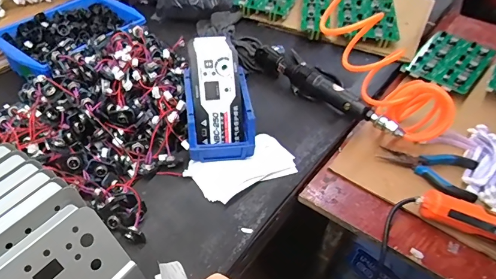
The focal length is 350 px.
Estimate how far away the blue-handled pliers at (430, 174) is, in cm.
58.4
